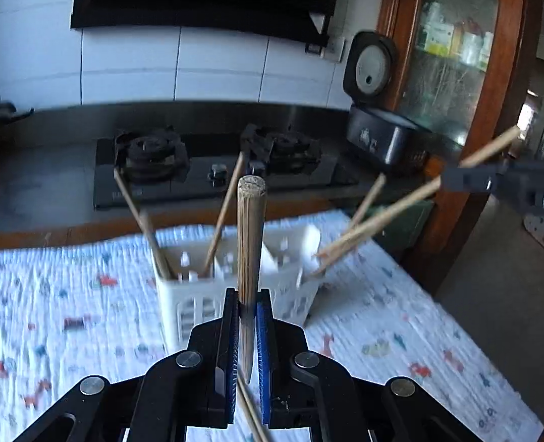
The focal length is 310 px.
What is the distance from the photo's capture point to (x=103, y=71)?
32.28 inches

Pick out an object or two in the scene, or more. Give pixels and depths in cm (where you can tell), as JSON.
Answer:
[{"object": "wooden cabinet", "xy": [462, 19], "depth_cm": 85.9}, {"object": "wooden chopstick", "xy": [250, 237]}, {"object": "printed cloth", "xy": [53, 337], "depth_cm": 31.3}, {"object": "white utensil holder", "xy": [195, 302], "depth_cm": 28.9}]

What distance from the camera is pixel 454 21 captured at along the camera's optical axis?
0.891m

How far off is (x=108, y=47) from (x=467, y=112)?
1.286 m

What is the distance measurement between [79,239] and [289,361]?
0.533 meters

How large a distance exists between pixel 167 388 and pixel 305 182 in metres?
0.838

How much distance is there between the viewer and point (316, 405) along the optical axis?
0.068m

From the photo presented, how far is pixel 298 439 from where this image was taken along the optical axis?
280 mm

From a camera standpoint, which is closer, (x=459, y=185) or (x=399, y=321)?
(x=459, y=185)

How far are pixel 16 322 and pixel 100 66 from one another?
0.836 m

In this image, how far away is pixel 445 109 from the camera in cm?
105.5

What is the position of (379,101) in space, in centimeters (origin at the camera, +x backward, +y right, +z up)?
(-121.4, 46.7, 50.8)

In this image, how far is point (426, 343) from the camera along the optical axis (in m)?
0.421

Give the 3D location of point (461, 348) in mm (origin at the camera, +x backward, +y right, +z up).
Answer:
(-417, 319, -211)

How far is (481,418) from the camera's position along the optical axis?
304 mm

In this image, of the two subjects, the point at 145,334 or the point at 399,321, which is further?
the point at 399,321

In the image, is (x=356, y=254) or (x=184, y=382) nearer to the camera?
(x=184, y=382)

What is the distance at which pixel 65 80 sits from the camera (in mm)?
768
